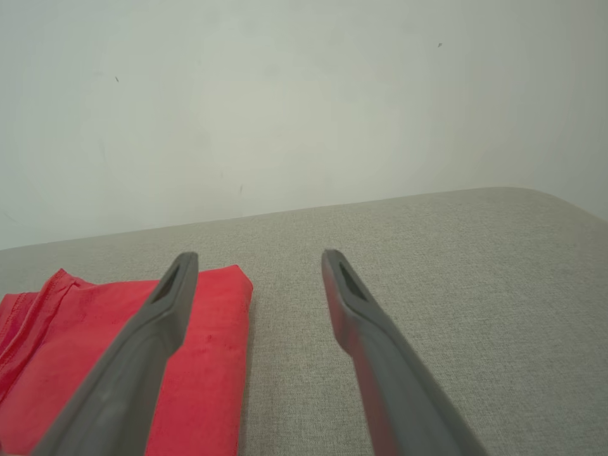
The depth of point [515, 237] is 13.6in.
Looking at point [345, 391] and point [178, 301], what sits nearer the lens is point [178, 301].
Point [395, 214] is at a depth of 16.6in.
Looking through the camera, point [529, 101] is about 22.9in away.
